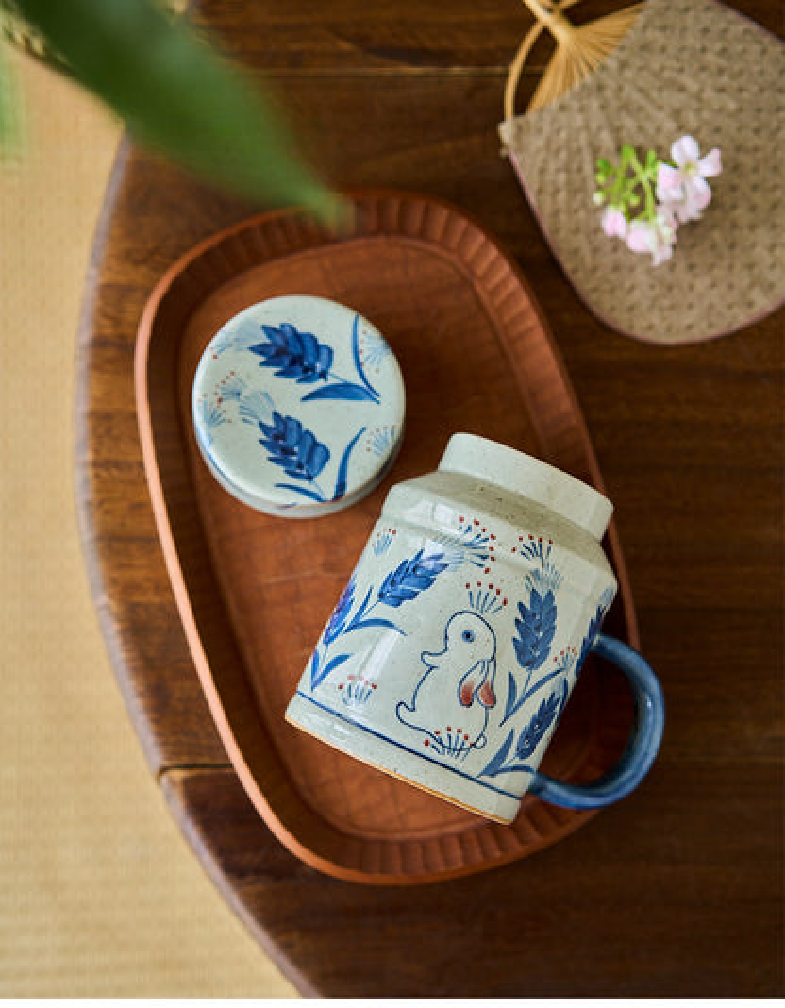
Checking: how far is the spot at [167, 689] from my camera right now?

Roughly 19.8 inches from the viewpoint.

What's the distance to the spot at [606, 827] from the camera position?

19.9 inches or so.

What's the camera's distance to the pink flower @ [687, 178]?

Estimated at 19.6 inches.

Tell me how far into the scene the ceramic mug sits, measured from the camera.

16.5 inches, roughly.

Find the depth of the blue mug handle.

It's roughly 17.9 inches from the lens.

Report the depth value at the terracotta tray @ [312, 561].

Somewhere near 19.7 inches.

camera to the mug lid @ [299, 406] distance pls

Approximately 18.9 inches.

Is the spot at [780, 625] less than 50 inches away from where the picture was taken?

Yes

